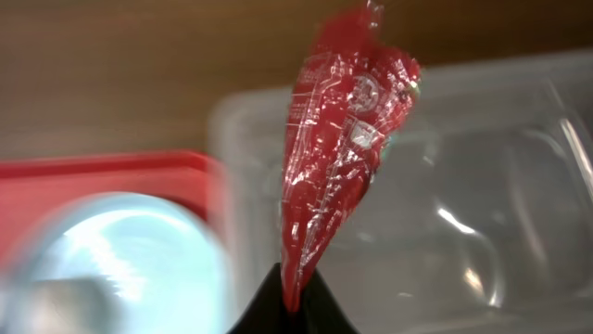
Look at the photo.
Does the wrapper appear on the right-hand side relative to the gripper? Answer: yep
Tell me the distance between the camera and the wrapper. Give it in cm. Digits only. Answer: 8.9
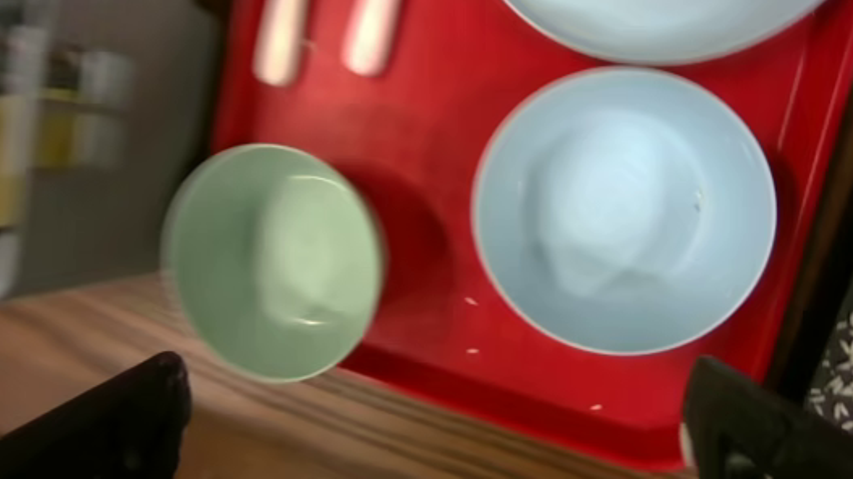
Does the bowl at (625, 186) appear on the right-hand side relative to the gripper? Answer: yep
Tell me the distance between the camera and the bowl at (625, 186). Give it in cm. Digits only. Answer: 25.8
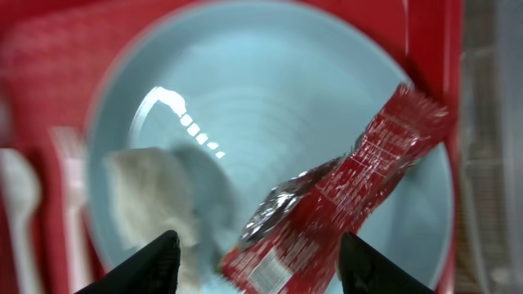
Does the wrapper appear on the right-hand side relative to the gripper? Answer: yep
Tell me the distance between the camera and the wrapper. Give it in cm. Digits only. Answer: 12.2
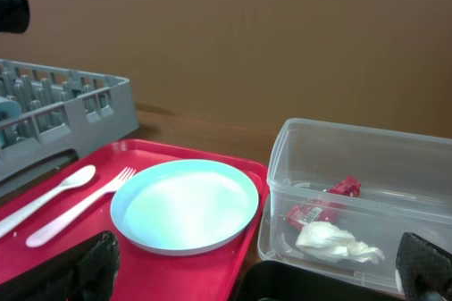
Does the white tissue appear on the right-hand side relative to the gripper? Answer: yep
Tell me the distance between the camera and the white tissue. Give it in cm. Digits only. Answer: 29.5
